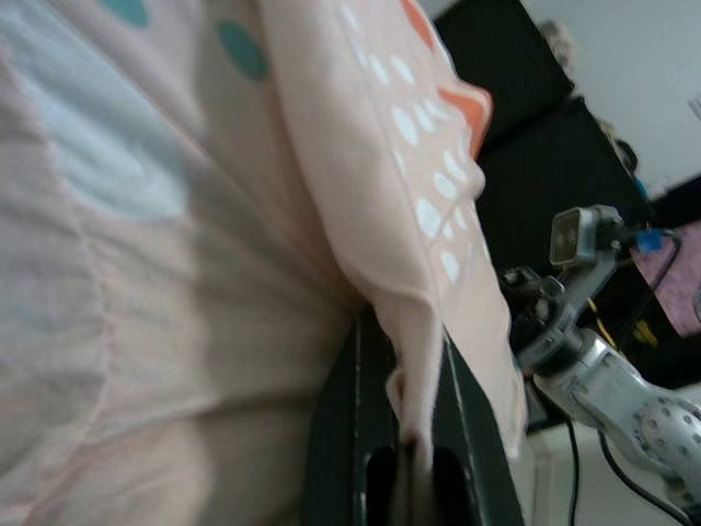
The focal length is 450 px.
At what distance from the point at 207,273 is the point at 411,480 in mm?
48

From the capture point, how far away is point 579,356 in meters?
0.312

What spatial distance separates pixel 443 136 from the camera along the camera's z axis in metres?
0.158

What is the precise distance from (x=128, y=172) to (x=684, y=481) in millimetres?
376

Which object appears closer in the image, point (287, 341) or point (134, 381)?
point (134, 381)

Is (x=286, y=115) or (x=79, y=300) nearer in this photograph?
(x=79, y=300)

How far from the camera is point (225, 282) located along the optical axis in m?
0.082

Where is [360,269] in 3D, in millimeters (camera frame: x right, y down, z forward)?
(1, 1, 82)

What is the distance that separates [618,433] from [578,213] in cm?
15.8

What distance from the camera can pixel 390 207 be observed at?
84 mm

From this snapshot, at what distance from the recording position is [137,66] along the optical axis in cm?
7.7

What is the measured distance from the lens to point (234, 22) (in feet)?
0.319

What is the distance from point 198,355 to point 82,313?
0.019 metres

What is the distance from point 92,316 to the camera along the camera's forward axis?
0.063 m

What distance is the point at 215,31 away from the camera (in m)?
0.094

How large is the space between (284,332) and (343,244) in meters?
0.021

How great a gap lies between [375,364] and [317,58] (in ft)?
0.209

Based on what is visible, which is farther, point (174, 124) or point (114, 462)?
point (174, 124)

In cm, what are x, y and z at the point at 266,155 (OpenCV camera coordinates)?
(-1.8, -2.2, 9.3)

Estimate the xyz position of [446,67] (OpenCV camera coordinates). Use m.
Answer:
(0.045, -0.094, 0.214)

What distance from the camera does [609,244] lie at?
273mm
